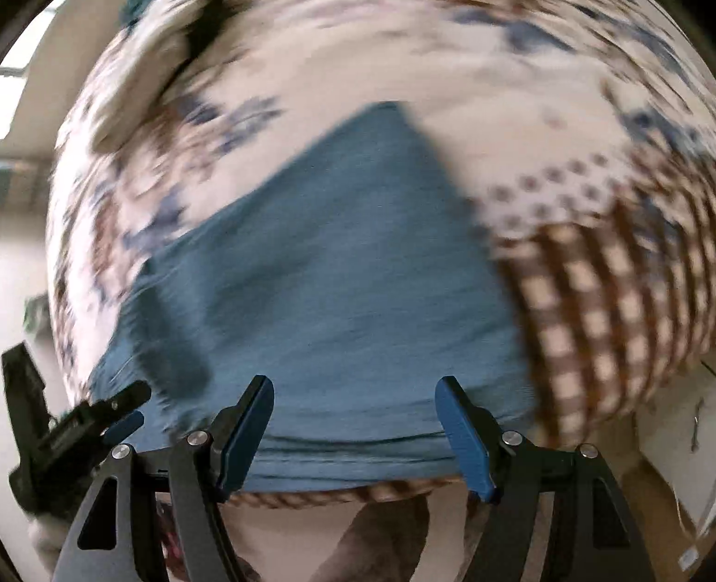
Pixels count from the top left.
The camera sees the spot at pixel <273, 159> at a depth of one hundred seventy-four millimetres.
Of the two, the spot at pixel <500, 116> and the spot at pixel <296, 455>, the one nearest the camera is the spot at pixel <500, 116>.
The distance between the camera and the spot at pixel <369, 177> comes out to one hundred forty-five millimetres.
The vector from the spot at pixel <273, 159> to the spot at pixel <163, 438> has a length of two hundred eighty-nine millimetres.
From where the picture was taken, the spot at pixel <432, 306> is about one hundred forty millimetres away.
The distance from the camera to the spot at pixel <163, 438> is two hundred nineteen millimetres.
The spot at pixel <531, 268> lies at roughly one hundred twenty-six millimetres from the camera.
